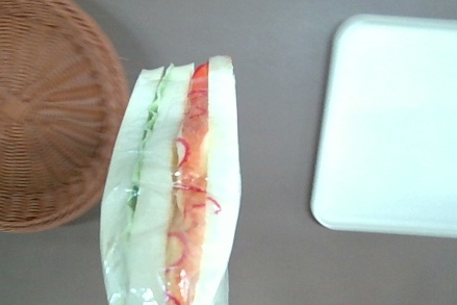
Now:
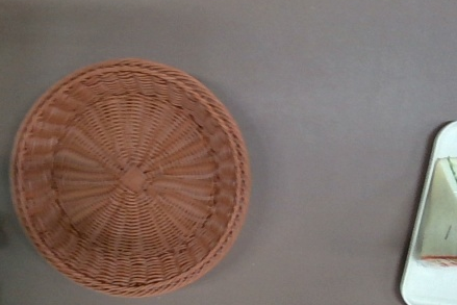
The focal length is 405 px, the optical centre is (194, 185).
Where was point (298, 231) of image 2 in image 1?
hidden
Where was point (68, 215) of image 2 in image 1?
out of view
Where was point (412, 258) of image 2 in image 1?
[321, 174]
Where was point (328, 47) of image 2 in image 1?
out of view
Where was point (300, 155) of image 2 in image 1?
hidden
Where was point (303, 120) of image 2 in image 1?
[191, 31]
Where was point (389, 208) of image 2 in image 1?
[294, 122]
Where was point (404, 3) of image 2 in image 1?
out of view
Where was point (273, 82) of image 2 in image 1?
out of view
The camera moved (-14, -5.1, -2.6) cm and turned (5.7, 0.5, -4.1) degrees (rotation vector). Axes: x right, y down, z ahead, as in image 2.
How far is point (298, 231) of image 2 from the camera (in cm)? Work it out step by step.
In image 1: hidden, so can't triangulate
Depth ≈ 55.3 cm
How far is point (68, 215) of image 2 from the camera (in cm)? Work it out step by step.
In image 1: out of view, so can't triangulate
Depth ≈ 54.0 cm
